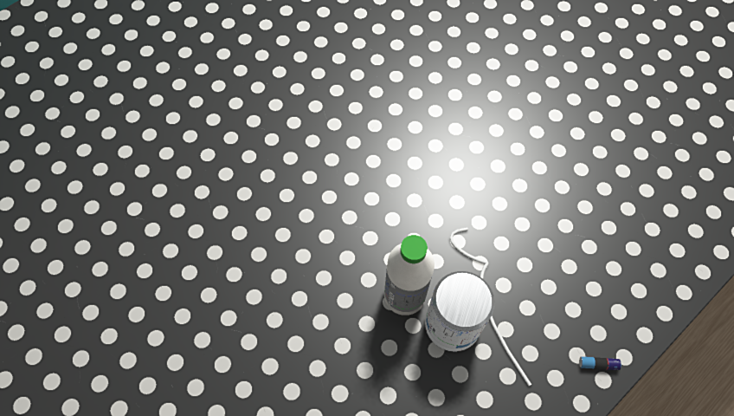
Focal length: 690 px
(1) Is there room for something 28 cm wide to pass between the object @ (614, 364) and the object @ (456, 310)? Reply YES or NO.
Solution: NO
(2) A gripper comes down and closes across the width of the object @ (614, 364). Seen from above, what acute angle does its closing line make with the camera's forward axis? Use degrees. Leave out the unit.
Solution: 4
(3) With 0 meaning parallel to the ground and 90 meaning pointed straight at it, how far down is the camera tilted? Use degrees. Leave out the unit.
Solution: 65
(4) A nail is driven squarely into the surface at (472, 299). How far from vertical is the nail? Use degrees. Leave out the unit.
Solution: 0
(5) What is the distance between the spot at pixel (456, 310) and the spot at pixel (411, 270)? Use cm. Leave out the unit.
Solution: 7
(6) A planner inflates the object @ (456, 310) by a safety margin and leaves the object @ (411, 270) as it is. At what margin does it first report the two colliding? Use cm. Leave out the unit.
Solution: 1
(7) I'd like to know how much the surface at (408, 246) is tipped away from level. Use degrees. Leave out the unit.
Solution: 0
